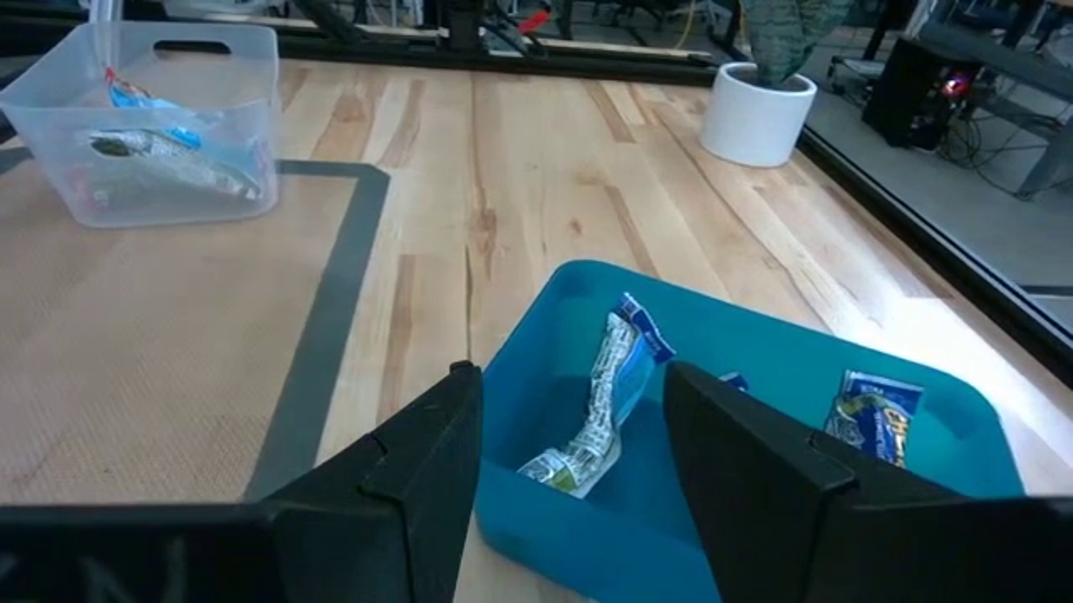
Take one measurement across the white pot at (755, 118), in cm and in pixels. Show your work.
Physical size ≈ 9.1 cm
Edges: (710, 103), (802, 128)
Size in the image = sqrt((802 - 710)^2 + (128 - 103)^2) = 95 px
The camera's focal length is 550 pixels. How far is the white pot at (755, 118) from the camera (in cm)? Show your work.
Distance from the camera = focal length * physical size / size in the image = 550 * 9.1 / 95 = 52.7 cm
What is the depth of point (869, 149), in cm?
301.2
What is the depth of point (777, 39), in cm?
48.5
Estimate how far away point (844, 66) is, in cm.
361.3
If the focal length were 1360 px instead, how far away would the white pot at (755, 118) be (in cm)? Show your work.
Distance from the camera = focal length * physical size / size in the image = 1360 * 9.1 / 95 = 130.3 cm
